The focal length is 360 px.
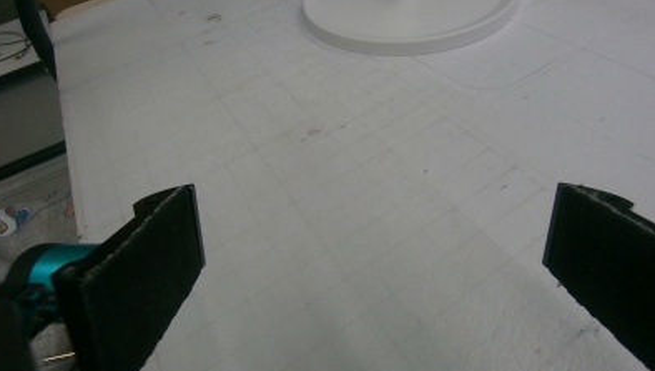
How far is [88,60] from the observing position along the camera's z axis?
381 mm

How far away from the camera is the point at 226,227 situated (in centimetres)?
21.3

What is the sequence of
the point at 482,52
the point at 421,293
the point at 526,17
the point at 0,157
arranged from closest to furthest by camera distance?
the point at 421,293, the point at 482,52, the point at 526,17, the point at 0,157

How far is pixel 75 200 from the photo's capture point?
24.7 cm

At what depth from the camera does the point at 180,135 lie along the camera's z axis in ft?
0.902

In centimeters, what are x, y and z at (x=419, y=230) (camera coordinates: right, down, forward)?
(4.9, 2.4, 19.1)

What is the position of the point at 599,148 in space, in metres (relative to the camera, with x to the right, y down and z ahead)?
(0.159, -0.021, 0.206)

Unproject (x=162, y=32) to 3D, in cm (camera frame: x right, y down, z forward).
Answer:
(-18.1, -16.8, 39.6)

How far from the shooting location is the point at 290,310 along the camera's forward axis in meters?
0.175

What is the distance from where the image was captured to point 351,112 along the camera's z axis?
0.857 ft

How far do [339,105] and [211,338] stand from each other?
0.175 meters

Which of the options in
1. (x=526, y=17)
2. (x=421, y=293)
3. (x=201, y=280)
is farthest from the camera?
(x=526, y=17)

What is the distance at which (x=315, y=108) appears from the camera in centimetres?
27.0

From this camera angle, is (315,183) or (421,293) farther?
(315,183)

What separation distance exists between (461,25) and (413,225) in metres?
0.195

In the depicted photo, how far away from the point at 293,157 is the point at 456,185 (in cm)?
10.4

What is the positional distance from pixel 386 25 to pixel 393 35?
0.064 feet

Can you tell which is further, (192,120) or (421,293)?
(192,120)

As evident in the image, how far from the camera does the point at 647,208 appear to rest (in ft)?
0.585

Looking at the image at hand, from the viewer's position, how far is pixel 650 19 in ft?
0.914

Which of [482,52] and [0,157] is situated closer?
[482,52]

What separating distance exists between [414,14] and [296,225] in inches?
9.05

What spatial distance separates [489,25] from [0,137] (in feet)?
5.817
